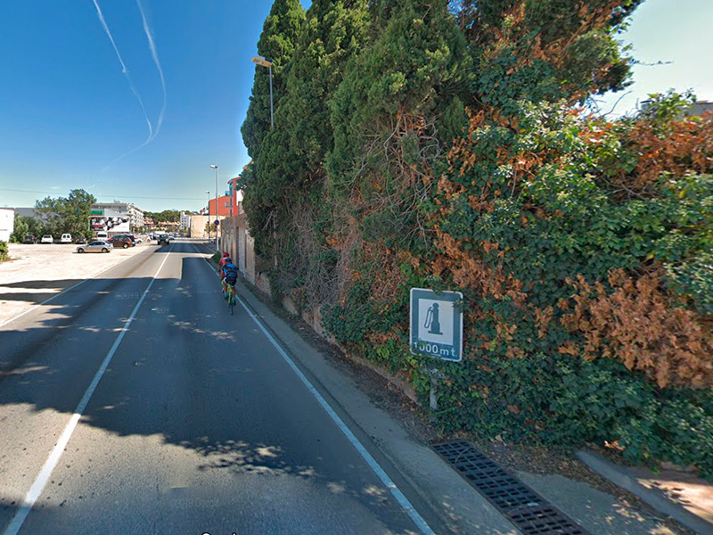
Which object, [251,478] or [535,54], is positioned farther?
[535,54]

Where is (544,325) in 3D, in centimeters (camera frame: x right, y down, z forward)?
(190, 59, 364)

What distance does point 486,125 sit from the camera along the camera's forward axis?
4129 mm

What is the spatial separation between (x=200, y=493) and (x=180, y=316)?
847 cm

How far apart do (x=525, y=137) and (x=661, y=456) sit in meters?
3.10

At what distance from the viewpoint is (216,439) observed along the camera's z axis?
13.8 ft

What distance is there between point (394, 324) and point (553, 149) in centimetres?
303

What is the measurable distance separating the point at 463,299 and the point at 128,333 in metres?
8.34

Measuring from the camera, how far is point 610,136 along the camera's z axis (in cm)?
350

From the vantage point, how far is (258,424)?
4.58m

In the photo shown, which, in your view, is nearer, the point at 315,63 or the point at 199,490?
the point at 199,490

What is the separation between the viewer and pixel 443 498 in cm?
328

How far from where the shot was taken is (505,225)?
3.72 meters

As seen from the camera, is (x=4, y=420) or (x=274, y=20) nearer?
(x=4, y=420)

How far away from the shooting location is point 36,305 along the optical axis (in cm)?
1202

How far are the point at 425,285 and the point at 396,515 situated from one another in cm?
264

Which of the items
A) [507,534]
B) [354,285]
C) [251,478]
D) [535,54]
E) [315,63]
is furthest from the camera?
[315,63]

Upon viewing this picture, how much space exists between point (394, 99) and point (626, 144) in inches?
110

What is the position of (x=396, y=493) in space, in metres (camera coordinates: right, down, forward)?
(0.37, 2.13, 3.40)

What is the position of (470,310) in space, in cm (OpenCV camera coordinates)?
(135, 52, 430)

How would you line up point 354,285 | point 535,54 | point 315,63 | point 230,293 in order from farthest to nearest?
point 230,293, point 315,63, point 354,285, point 535,54

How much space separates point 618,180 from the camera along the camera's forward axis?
3461 millimetres

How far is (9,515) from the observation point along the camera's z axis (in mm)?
2938
